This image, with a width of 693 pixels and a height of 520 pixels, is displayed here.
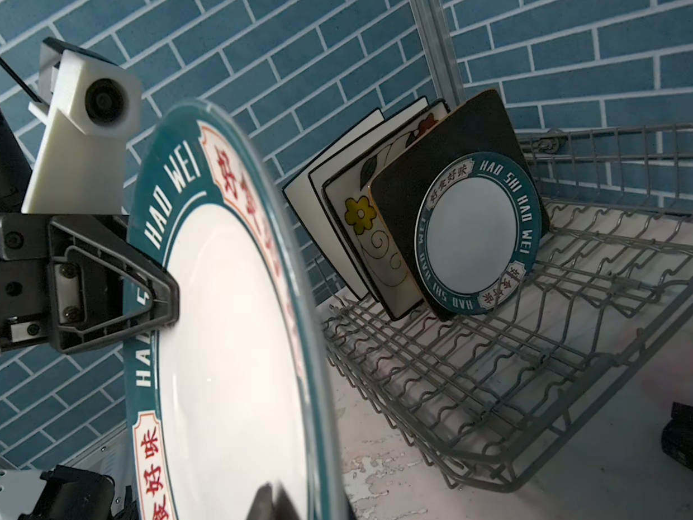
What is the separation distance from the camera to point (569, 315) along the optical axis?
1.427ft

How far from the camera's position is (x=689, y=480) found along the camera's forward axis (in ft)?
1.00

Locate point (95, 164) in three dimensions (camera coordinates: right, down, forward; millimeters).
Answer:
(-123, -44, 172)

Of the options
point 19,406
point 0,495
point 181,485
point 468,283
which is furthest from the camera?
point 19,406

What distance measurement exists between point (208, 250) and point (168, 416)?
0.306ft

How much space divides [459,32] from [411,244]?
1.348 feet

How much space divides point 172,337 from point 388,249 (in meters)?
0.39

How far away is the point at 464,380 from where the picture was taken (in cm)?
44.0

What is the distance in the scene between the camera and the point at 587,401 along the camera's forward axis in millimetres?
378

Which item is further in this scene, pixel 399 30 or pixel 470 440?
pixel 399 30

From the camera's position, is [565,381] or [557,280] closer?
[565,381]

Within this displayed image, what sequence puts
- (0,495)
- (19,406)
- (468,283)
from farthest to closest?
(19,406) > (468,283) > (0,495)

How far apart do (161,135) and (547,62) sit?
597mm

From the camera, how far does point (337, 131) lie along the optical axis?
67.4 cm

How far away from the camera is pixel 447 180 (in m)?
0.46

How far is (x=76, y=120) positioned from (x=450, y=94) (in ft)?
2.22

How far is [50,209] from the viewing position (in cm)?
16.3

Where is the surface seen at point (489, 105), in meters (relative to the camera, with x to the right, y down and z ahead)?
(0.157, -0.161, 0.468)

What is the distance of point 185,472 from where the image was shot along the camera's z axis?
0.529ft

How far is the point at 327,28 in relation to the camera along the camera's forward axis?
2.045 ft

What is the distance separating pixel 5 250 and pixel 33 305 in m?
0.03

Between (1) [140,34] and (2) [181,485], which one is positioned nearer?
(2) [181,485]

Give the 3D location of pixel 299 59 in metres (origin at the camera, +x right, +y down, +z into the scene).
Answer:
(-0.079, -0.297, 0.618)
